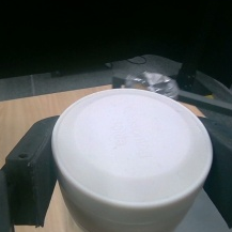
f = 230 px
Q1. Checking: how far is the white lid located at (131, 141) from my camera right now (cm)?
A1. 8.1

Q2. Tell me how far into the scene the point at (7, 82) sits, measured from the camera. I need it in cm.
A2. 174.5

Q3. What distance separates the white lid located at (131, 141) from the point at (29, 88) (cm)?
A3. 176.8

